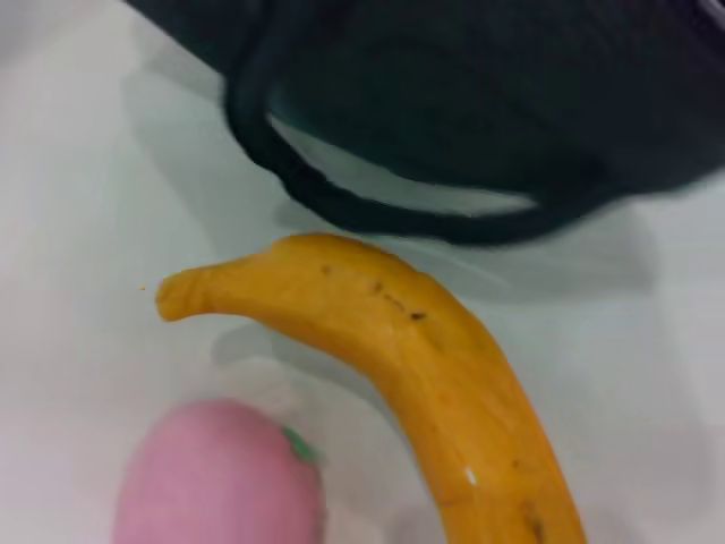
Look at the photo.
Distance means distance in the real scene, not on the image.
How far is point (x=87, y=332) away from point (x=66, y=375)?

1.6cm

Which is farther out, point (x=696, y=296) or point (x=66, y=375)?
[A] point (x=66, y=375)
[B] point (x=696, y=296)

[B] point (x=696, y=296)

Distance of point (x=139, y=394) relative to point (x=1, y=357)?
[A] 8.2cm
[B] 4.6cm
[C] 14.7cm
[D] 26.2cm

[B] 4.6cm

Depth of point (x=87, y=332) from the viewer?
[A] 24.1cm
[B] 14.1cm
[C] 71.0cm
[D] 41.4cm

[A] 24.1cm

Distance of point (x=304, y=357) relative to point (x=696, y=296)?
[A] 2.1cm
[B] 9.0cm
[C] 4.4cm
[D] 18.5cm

[D] 18.5cm

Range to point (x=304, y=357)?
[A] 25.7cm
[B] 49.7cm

[A] 25.7cm

